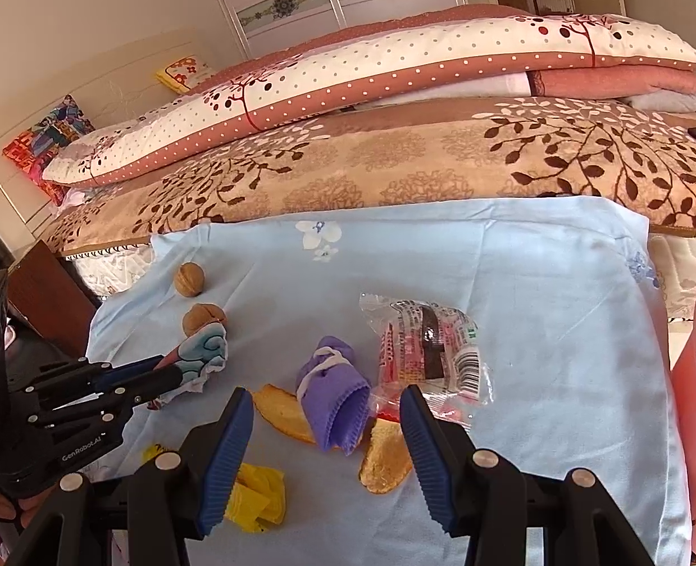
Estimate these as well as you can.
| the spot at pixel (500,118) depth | 38.6 centimeters |
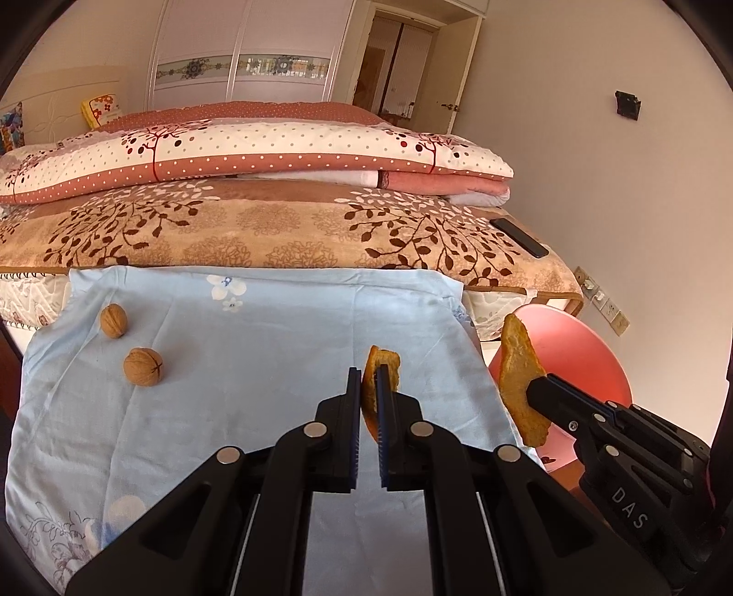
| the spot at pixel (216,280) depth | 27.7 centimeters |
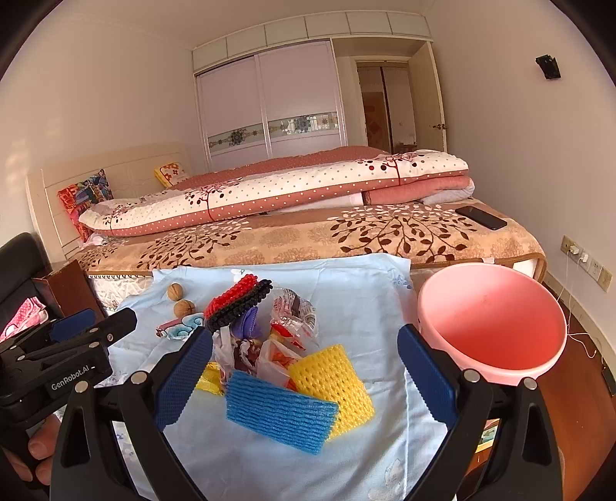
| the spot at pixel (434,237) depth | 45.7 centimeters |
